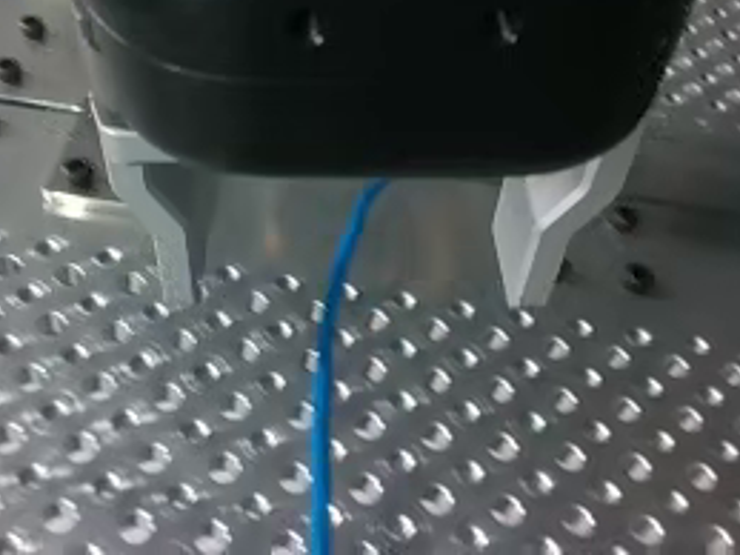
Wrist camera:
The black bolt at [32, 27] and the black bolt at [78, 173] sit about 3.8 inches from each other.
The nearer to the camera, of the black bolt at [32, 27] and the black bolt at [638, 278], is the black bolt at [638, 278].
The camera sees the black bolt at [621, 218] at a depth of 12.9 inches.
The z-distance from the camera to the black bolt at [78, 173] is 11.8 inches.
